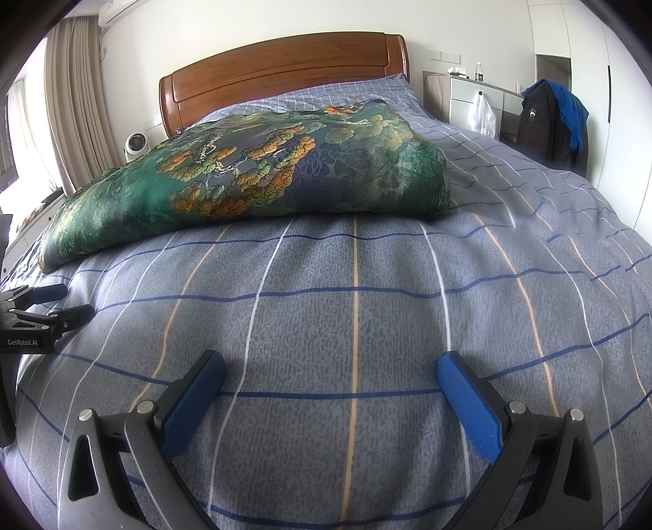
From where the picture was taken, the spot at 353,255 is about 15.8 cm away.
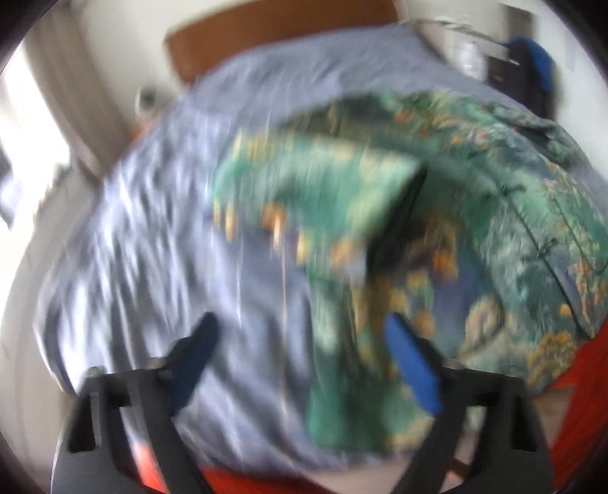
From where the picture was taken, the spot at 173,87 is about 146.4 cm away.
